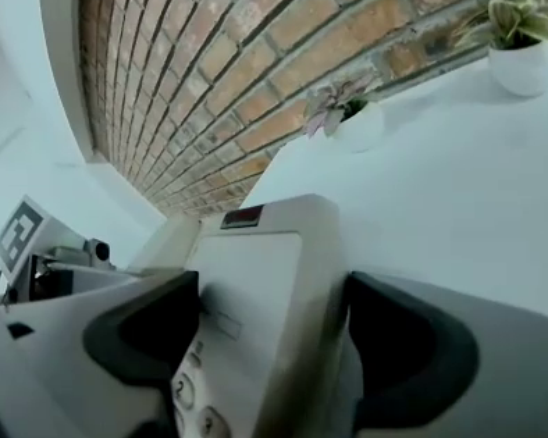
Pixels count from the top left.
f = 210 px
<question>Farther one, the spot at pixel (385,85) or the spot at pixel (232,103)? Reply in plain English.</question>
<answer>The farther one is the spot at pixel (232,103).</answer>
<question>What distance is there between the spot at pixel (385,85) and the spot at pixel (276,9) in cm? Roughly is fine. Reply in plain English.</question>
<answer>About 18 cm.</answer>
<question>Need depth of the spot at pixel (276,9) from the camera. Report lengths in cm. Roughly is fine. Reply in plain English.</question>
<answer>Close to 19 cm.</answer>
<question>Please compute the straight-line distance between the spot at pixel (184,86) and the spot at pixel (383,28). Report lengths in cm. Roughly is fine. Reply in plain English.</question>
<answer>About 41 cm apart.</answer>
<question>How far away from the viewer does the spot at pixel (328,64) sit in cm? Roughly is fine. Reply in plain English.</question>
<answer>Somewhere near 23 cm.</answer>
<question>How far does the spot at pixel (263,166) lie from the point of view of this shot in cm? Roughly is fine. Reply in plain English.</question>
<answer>I'd estimate 49 cm.</answer>
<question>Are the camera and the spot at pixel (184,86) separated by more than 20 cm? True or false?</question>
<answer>true</answer>
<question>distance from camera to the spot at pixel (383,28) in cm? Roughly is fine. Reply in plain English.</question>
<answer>It's 17 cm away.</answer>
